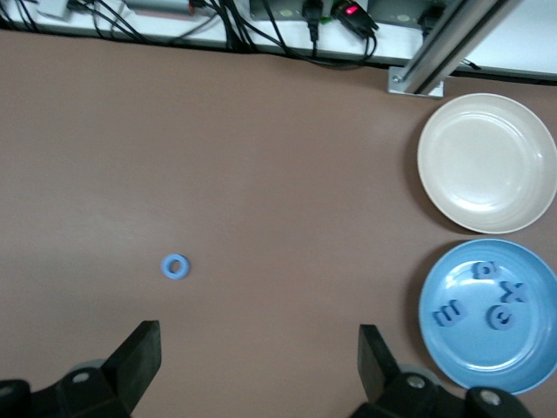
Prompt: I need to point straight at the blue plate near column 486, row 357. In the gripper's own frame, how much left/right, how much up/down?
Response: right 27.9 centimeters, down 15.1 centimeters

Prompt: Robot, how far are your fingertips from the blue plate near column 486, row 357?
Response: approximately 41.1 centimeters

